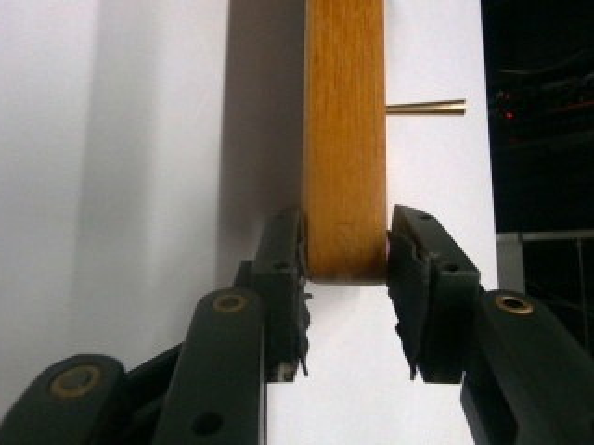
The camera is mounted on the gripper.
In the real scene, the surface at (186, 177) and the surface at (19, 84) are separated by 2 in, point to point.
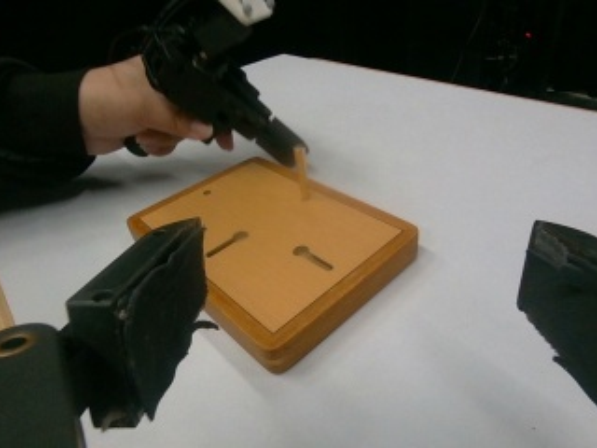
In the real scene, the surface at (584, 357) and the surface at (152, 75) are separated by 12 in, point to point.
